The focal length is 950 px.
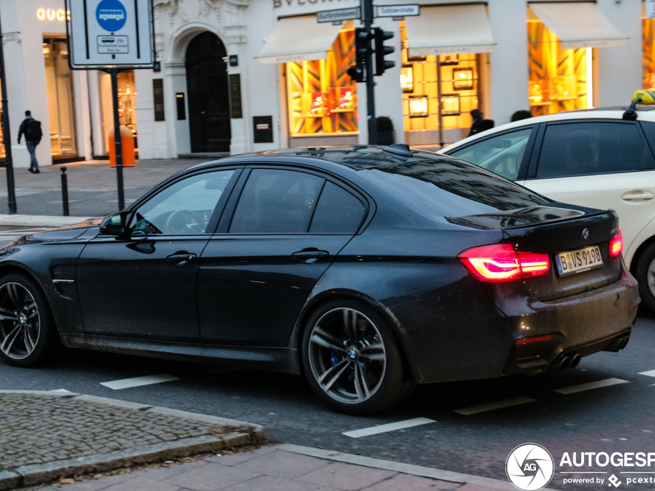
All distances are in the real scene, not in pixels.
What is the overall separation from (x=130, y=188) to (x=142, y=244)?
55.0 ft

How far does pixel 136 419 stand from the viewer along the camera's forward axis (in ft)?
16.0

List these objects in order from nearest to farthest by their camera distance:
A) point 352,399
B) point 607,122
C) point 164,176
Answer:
point 352,399, point 607,122, point 164,176

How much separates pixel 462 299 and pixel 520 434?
0.77 meters

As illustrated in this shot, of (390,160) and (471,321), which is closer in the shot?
(471,321)

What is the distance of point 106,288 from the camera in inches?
247

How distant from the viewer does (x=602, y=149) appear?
7.97m

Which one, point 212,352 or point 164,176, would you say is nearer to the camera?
point 212,352

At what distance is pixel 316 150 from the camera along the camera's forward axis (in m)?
6.07

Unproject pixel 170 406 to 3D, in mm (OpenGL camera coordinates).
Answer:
(-942, -962, -5682)

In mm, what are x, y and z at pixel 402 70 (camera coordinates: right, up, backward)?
(2146, 4990, -27172)

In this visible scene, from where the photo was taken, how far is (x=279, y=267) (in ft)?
18.0

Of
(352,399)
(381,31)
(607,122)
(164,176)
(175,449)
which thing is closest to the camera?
(175,449)

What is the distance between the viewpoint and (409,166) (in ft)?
18.9

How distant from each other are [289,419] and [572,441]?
1547 mm

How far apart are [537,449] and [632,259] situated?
3595mm

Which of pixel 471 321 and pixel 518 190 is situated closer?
pixel 471 321

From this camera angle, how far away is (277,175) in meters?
5.79

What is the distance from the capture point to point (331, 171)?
18.3ft

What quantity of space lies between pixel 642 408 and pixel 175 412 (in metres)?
2.57

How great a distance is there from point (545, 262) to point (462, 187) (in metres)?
0.85

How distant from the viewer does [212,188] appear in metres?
6.04

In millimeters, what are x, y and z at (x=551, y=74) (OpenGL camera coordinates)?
(6524, 4975, -27829)
